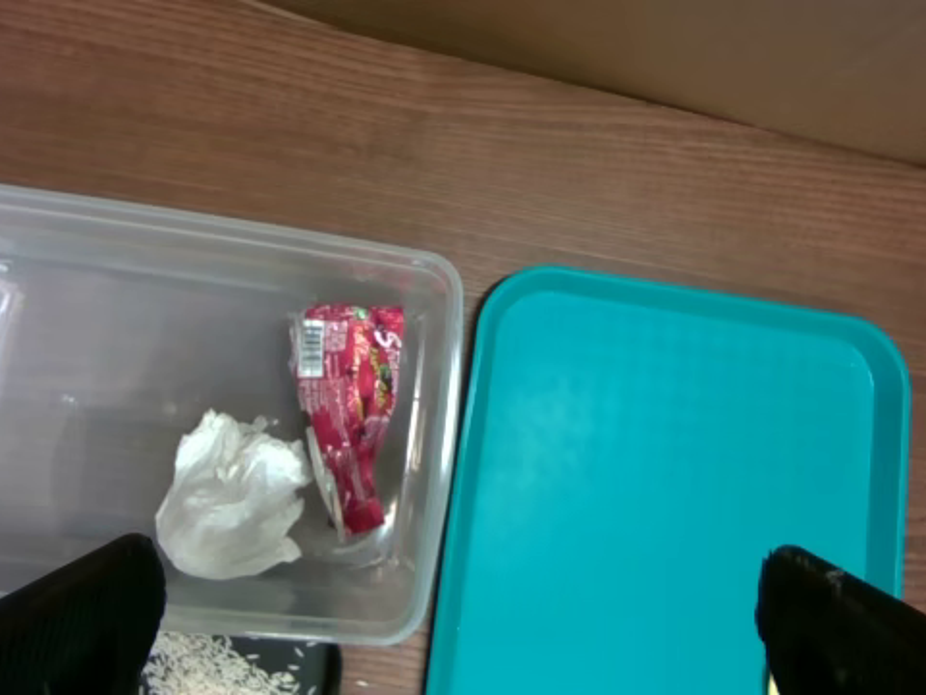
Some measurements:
What advance is still needed to bring the fingertips level with the red snack wrapper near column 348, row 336? Answer: Counting only the direction the gripper points, the red snack wrapper is ahead of the jaw tips by 26.6 centimeters.
Q: lateral offset of the red snack wrapper from the end effector's fingertips. Answer: The left/right gap between the gripper fingers and the red snack wrapper measures 6.8 centimeters left.
